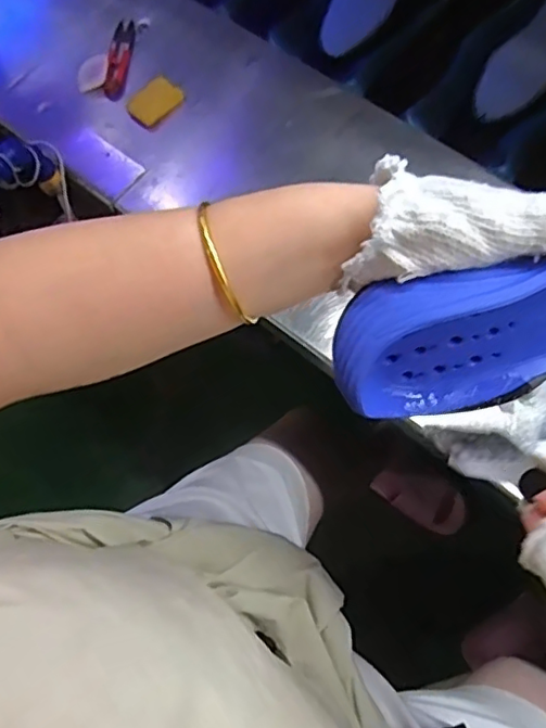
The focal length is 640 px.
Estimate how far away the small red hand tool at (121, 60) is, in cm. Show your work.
Opposite edges: (129, 20), (111, 101)
Actual size parallel to the image plane ≈ 8.6 cm
Apparent size = √((129 − 111)² + (101 − 20)²) = 83 px
Depth = focal length × actual size ÷ apparent size = 640 × 8.6 ÷ 83 = 66.3 cm
